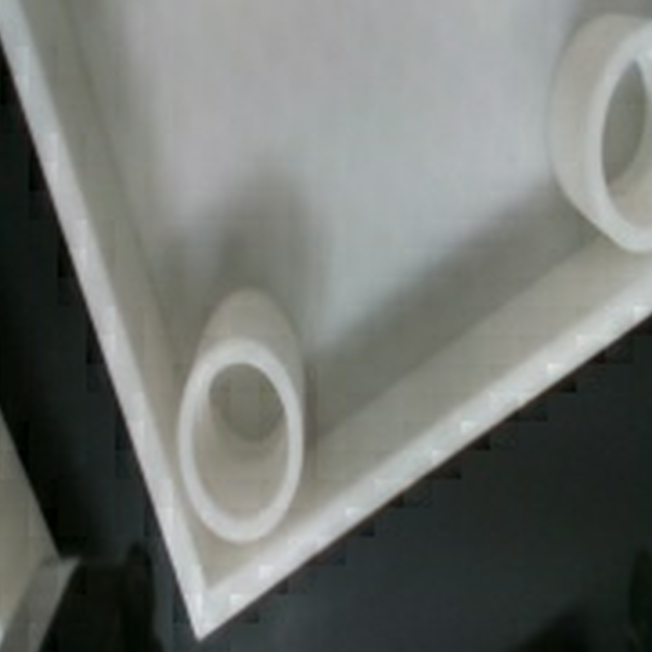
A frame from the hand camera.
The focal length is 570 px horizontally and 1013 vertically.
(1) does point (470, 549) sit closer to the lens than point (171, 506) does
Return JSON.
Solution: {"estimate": false}
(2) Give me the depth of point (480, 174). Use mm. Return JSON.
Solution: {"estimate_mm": 163}
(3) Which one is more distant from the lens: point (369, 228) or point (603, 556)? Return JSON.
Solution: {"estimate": "point (603, 556)"}
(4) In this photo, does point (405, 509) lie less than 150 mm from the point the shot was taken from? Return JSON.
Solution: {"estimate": false}
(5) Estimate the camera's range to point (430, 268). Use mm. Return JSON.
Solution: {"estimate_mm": 168}
